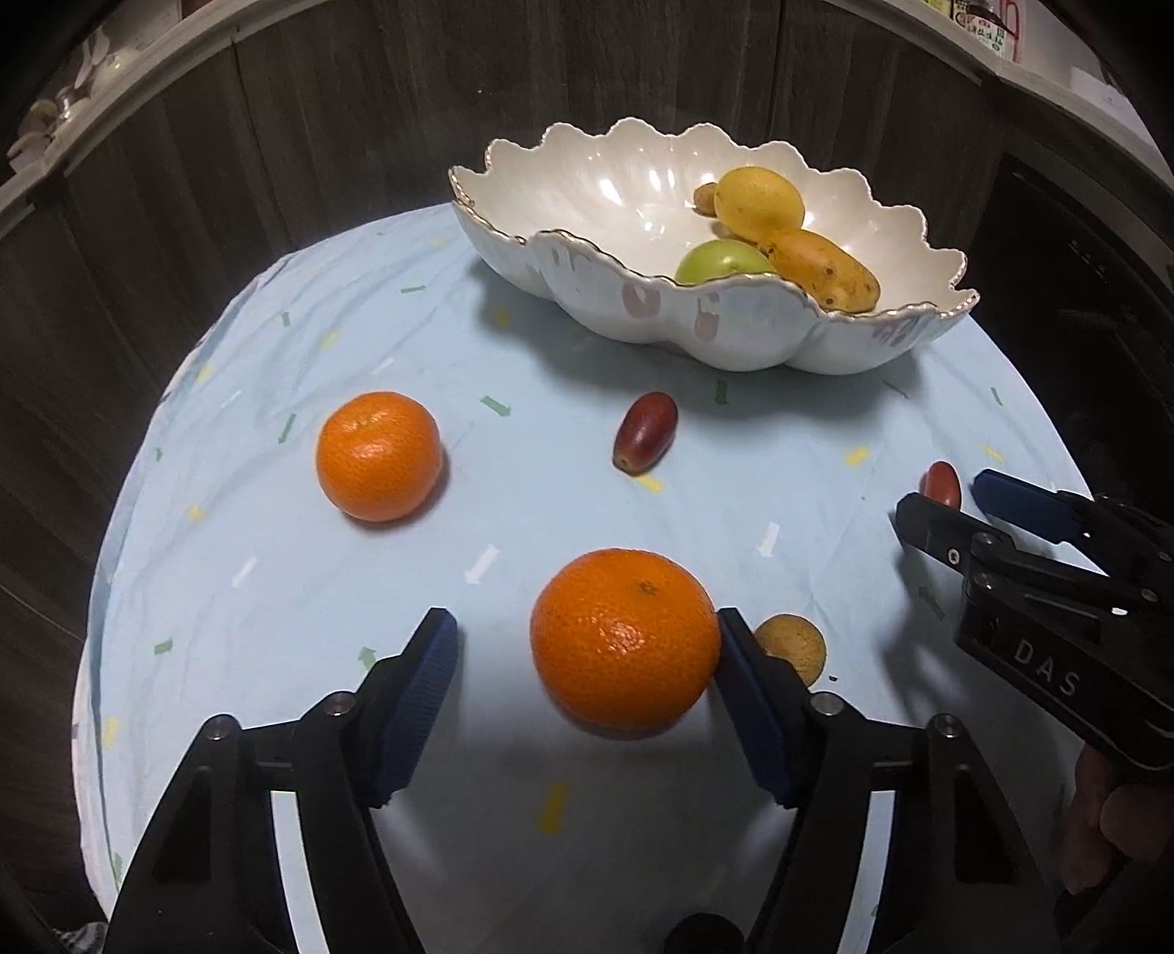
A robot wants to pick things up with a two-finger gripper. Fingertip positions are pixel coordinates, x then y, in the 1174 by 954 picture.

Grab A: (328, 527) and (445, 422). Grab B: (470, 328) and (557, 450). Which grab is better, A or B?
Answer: A

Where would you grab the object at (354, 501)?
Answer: [[310, 522], [467, 426]]

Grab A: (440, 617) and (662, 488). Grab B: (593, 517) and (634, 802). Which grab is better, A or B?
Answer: B

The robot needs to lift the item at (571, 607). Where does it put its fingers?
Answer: [[508, 601], [739, 690]]

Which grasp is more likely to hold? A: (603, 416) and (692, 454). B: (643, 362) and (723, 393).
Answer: A

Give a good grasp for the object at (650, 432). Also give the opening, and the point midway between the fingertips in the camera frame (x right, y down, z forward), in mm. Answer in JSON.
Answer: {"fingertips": [[596, 417], [698, 457]], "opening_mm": 41, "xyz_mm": [24, -23, 162]}

